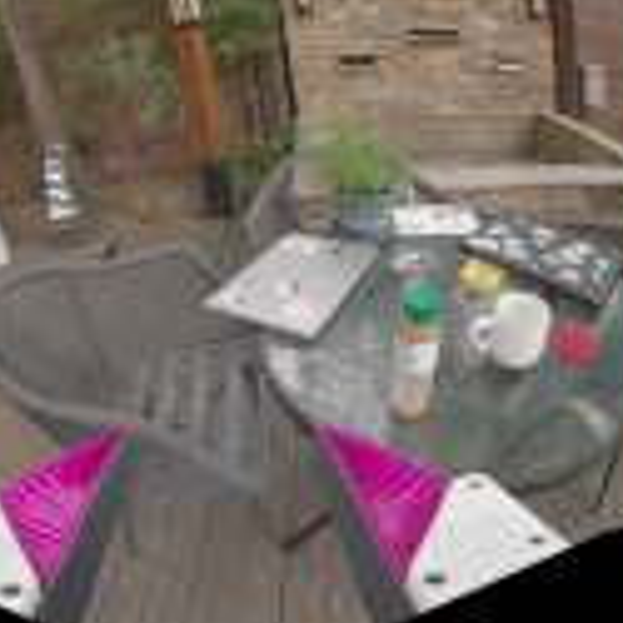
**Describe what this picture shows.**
An outdoor patio with a round glass-topped table holding sticker-covered laptops, a mug, a bottle and a potted plant, with dark chairs around it and magenta gripper fingers in the foreground.

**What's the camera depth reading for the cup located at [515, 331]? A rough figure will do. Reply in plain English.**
Estimated at 56cm.

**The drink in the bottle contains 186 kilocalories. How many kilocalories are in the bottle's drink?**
The drink in the bottle contains 186 kilocalories.

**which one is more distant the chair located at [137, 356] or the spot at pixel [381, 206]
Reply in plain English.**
My answer is the chair located at [137, 356].

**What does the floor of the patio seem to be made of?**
Wooden planks

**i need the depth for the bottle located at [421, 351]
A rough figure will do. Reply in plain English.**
51cm or so.

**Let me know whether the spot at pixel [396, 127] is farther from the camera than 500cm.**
no

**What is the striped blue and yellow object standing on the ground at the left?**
It looks like a small traffic cone.

